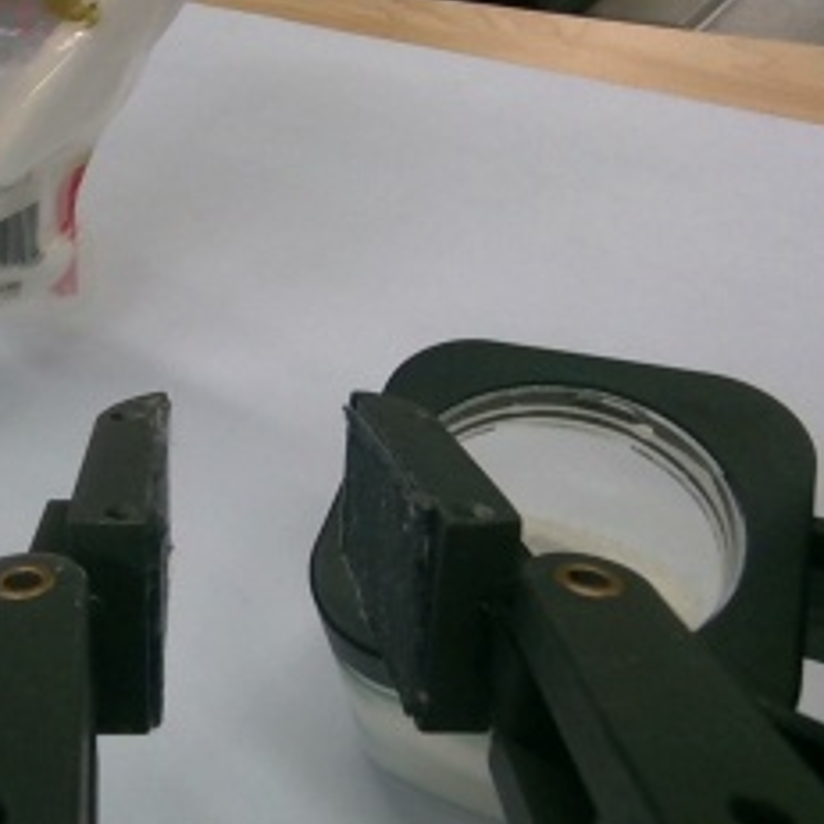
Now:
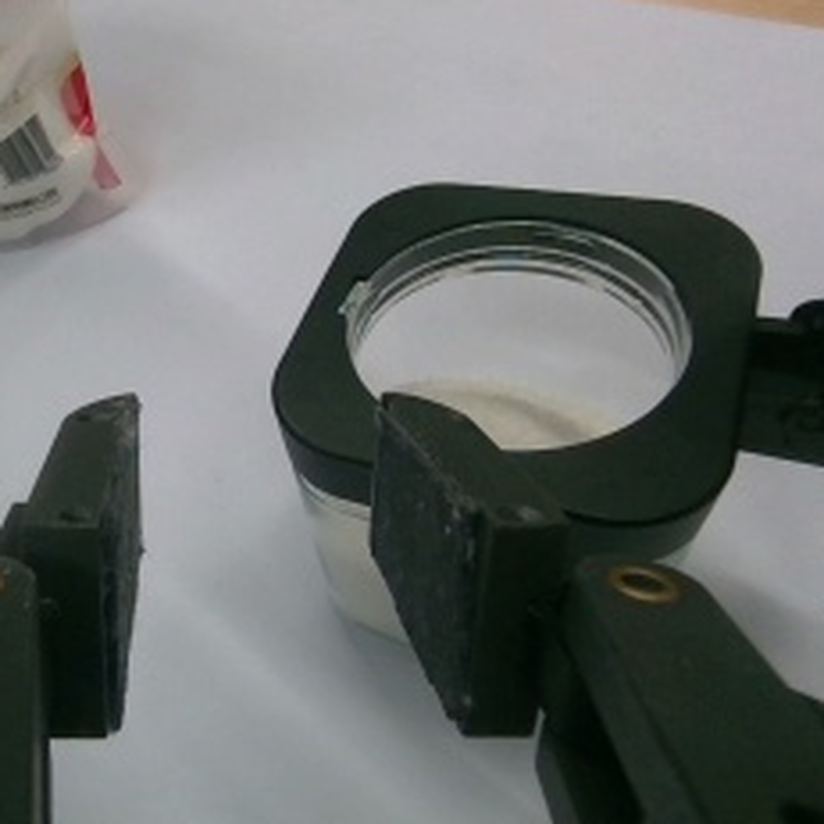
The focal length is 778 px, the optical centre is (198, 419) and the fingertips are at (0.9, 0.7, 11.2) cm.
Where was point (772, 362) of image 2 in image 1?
out of view
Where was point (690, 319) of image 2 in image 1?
[743, 514]
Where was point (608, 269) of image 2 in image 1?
[659, 446]
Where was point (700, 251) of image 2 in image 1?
[753, 437]
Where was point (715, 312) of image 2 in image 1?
[769, 507]
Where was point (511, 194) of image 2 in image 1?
[556, 357]
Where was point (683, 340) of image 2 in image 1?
[737, 538]
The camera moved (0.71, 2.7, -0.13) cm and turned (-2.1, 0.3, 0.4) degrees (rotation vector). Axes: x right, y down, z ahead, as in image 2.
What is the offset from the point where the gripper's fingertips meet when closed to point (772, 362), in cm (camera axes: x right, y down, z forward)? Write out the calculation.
Match in image 1: out of view, so can't triangulate
Estimated depth ≈ 12.1 cm
Right of the camera = (x - centre x) × depth / focal length = (772 - 198) × 12.1 / 778 = 8.9 cm
Down from the camera = (y - centre y) × depth / focal length = (362 - 419) × 12.1 / 778 = -0.9 cm
From the fingertips = (right, down, depth) - fingertips = (8.9, -0.9, 12.1) - (0.9, 0.7, 11.2) = (8.0, -1.6, 0.9) cm
Between the fingers? no
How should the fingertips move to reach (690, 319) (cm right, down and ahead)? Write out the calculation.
Match in image 1: (743, 514)
Lens distortion: small
With the camera's turn undone = (743, 514) rotated by (2.1, -0.3, -0.4) degrees = (736, 481)
Parallax in y = 481 - 319 = 162 px
Pixels from centre = 481 - 419 = 62 px
Depth = (focal length × move down - pixels from centre × move ahead) / parallax = (778 × 2.7 - 62 × (-0.13)) / 162 = (2100.6 - (-8.06)) / 162 = 2108.66 / 162 = 13.0 cm
Right of the camera = (x - centre x) × depth / focal length = (690 - 198) × 13.0 / 778 = 8.2 cm
Down from the camera = (y - centre y) × depth / focal length = (319 - 419) × 13.0 / 778 = -1.7 cm
From the fingertips = (right, down, depth) - fingertips = (8.2, -1.7, 13.0) - (0.9, 0.7, 11.2) = (7.3, -2.4, 1.8) cm
Between the fingers? no
